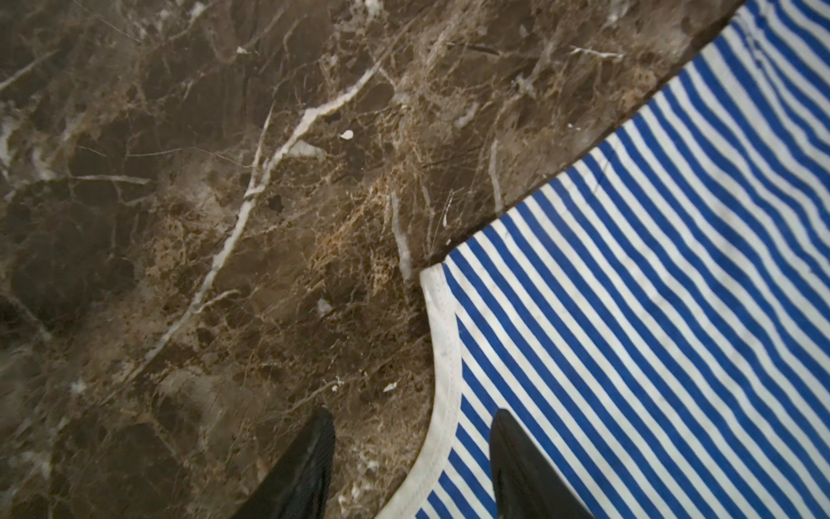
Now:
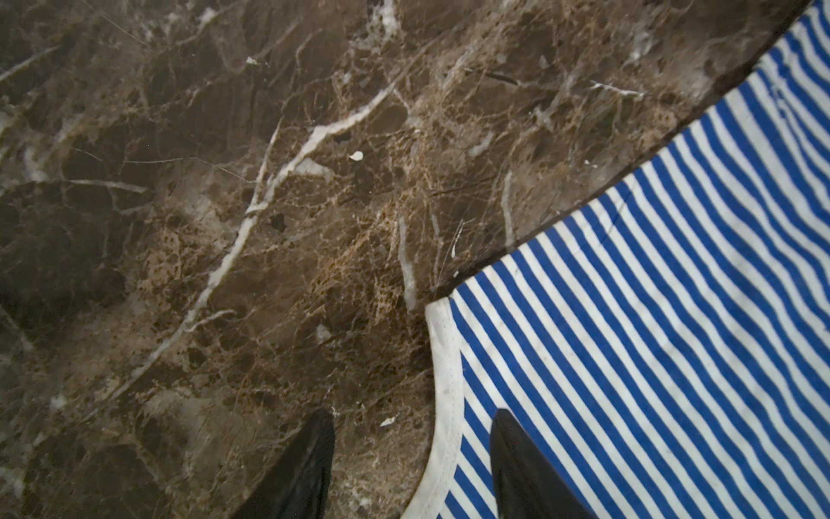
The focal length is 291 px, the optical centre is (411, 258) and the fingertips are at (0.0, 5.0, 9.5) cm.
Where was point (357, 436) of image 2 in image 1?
[361, 402]
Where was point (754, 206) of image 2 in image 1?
[735, 156]
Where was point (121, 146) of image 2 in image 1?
[123, 141]
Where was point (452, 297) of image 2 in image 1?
[445, 263]
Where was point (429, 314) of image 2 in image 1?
[424, 280]
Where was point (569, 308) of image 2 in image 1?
[559, 266]
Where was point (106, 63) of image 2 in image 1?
[104, 62]
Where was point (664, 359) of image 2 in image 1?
[654, 310]
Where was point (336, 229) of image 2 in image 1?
[331, 207]
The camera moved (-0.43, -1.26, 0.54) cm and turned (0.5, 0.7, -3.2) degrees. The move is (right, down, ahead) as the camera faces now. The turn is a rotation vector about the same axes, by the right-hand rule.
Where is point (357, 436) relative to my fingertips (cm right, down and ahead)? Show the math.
In image 1: (361, 402)
Lens distortion: small
With the camera's turn undone = (361, 402) rotated by (-0.5, -0.7, 3.2) degrees = (349, 402)
Shift in y = 402 - 436 = -34 px
Pixels from centre = 402 - 258 = 144 px
Depth = (focal length · move down - pixels from centre · move ahead) / shift = (291 · (-1.26) - 144 · 0.54) / (-34) = (-366.66 - 77.76) / (-34) = -444.42 / (-34) = 13.1 cm
Right of the camera ≈ -2.4 cm
Down from the camera ≈ 7.5 cm
Offset = (right, down, depth) - fingertips = (-2.4, 7.5, 13.1) - (0.0, 5.0, 9.5) = (-2.4, 2.5, 3.6) cm
Between the fingers? no
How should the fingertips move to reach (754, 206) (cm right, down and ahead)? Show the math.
In image 1: (735, 156)
Lens distortion: small, but non-square pixels can throw off triangulation
Depth by eye ≈ 13.3 cm
Right of the camera = (x - centre x) · depth / focal length = (754 - 411) · 13.3 / 291 = 15.7 cm
Down from the camera = (y - centre y) · depth / focal length = (206 - 258) · 13.3 / 291 = -2.4 cm
Offset = (right, down, depth) - fingertips = (15.7, -2.4, 13.3) - (0.0, 5.0, 9.5) = (15.7, -7.4, 3.8) cm
Between the fingers? no
